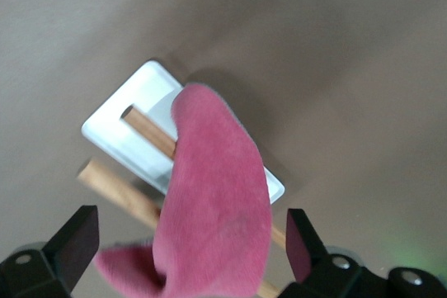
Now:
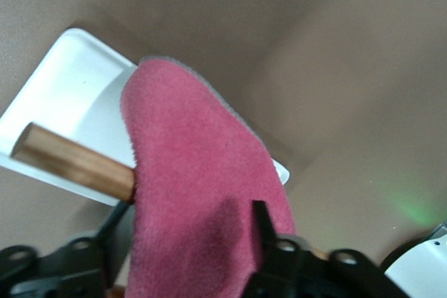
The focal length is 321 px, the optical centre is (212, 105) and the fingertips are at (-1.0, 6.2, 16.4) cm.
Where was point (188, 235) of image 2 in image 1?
[201, 183]
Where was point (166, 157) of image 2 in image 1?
[194, 138]
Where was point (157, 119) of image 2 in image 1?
[192, 117]
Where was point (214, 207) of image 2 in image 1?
[218, 174]
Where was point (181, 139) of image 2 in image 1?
[204, 131]
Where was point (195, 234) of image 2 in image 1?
[207, 185]
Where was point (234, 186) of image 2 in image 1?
[233, 167]
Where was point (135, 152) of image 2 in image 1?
[178, 132]
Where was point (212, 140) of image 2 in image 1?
[223, 137]
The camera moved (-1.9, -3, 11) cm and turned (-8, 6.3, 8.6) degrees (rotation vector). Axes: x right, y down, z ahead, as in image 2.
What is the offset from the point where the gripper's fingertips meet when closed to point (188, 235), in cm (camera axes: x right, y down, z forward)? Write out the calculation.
In image 1: (201, 183)
Lens distortion: small
Without the rotation = (201, 183) rotated by (8, -6.3, -8.6) degrees = (174, 141)
Parallax in y = 141 - 235 = -94 px
Pixels from centre = 141 - 105 = 36 px
Depth = (focal length × move down - pixels from centre × move ahead) / parallax = (321 × (-3) - 36 × 11) / (-94) = (-963 - 396) / (-94) = -1359 / (-94) = 14.5 cm
Right of the camera = (x - centre x) × depth / focal length = (188 - 212) × 14.5 / 321 = -1.1 cm
Down from the camera = (y - centre y) × depth / focal length = (235 - 105) × 14.5 / 321 = 5.9 cm
From the fingertips = (right, down, depth) - fingertips = (-1.1, 5.9, 14.5) - (-1.0, 6.2, 16.4) = (-0.1, -0.3, -1.9) cm
Between the fingers? yes
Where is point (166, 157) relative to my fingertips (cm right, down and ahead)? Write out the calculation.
In image 1: (194, 138)
Lens distortion: small
Without the rotation = (194, 138) rotated by (8, -6.3, -8.6) degrees = (160, 98)
Parallax in y = 98 - 157 = -59 px
Pixels from centre = 98 - 105 = -7 px
Depth = (focal length × move down - pixels from centre × move ahead) / parallax = (321 × (-3) - (-7) × 11) / (-59) = (-963 - (-77)) / (-59) = -886 / (-59) = 15.0 cm
Right of the camera = (x - centre x) × depth / focal length = (166 - 212) × 15.0 / 321 = -2.1 cm
Down from the camera = (y - centre y) × depth / focal length = (157 - 105) × 15.0 / 321 = 2.4 cm
From the fingertips = (right, down, depth) - fingertips = (-2.1, 2.4, 15.0) - (-1.0, 6.2, 16.4) = (-1.1, -3.8, -1.4) cm
Between the fingers? no
